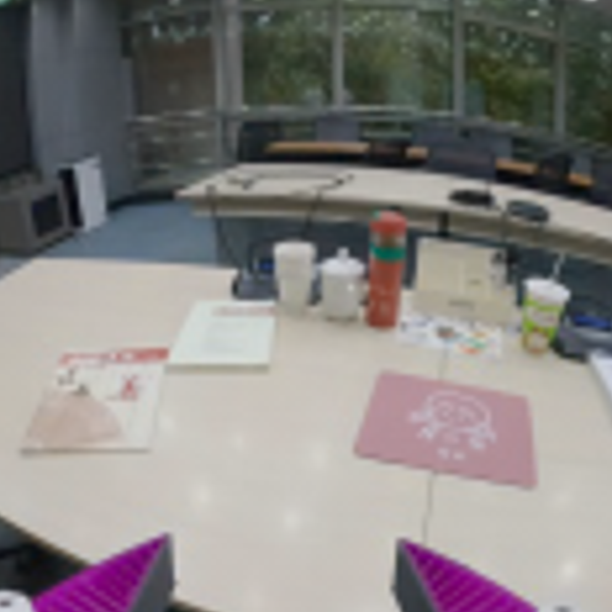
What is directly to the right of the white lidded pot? A red bottle with a green band is directly to the right of the white lidded pot.
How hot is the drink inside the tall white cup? The photo can't show the temperature of anything in the cup, or whether there is a drink in it.
Is the pink mat at [445, 429] farther from the camera than the spot at [276, 524]? Yes
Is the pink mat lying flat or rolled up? The pink mat is lying flat.
